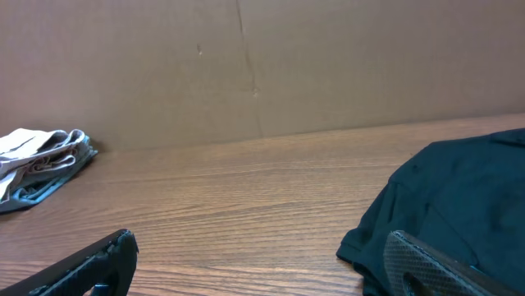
Question: Is the black garment @ (451, 198) right of the gripper or left of it? Format: JSON
Answer: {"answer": "right"}

Question: Give the along-axis distance from the fingertip plane to the black garment @ (451, 198). Use inches. Format: JSON
Answer: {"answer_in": 7.6}

